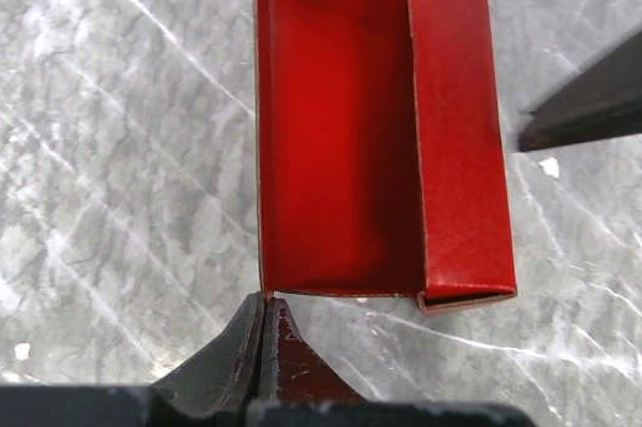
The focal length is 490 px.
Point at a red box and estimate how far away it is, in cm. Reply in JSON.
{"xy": [382, 180], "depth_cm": 19.8}
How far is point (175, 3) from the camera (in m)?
0.22
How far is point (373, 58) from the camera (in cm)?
20.3
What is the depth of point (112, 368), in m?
0.20
